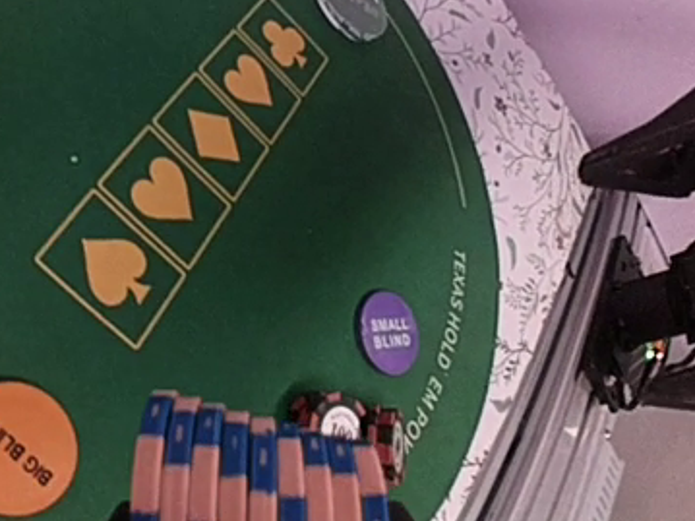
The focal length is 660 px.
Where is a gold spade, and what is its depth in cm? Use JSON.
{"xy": [117, 264], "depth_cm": 26.8}
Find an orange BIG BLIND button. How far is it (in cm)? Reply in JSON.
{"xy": [14, 450], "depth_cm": 21.2}
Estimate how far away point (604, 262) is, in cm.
58.1
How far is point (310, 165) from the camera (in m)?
0.360
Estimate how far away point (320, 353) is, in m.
0.319
